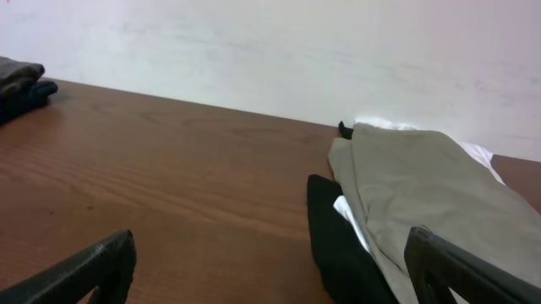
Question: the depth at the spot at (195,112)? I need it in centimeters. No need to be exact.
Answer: 59 cm.

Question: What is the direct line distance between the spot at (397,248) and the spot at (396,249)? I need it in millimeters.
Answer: 2 mm.

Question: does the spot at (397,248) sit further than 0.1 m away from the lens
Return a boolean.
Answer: True

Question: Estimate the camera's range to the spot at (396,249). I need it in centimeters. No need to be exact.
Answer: 29 cm.

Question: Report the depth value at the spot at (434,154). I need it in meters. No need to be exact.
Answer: 0.46 m.

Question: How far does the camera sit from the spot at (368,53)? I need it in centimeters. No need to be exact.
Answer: 52 cm.

